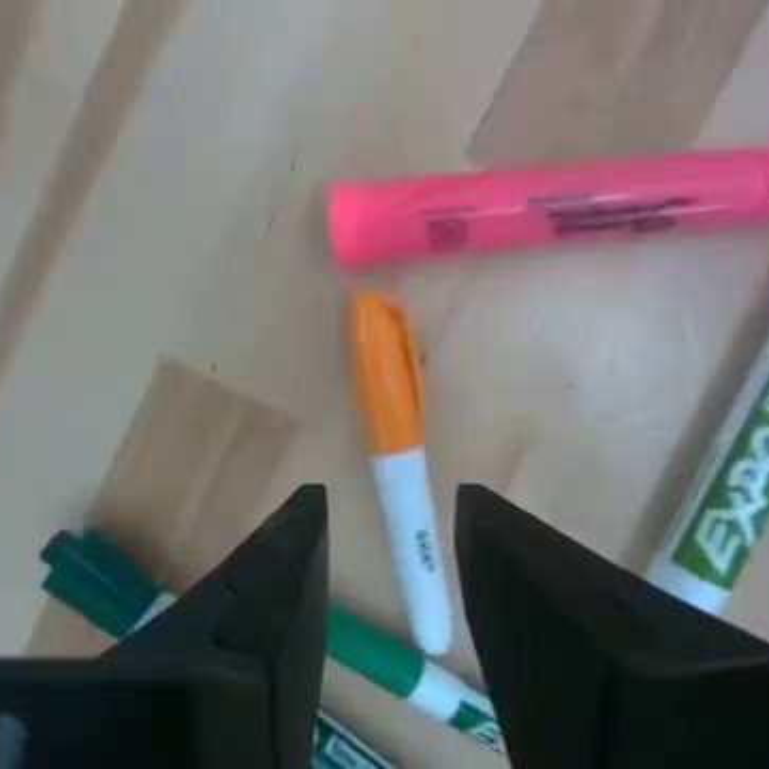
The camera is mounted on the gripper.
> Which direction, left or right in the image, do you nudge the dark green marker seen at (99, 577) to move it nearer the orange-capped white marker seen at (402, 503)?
right
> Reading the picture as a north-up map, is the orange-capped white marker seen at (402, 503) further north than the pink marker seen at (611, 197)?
no
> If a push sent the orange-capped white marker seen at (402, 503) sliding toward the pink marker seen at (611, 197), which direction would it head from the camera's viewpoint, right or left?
right
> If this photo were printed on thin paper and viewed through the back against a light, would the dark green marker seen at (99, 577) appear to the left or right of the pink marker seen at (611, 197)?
right
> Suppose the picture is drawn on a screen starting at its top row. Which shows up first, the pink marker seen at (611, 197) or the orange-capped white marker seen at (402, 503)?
the pink marker
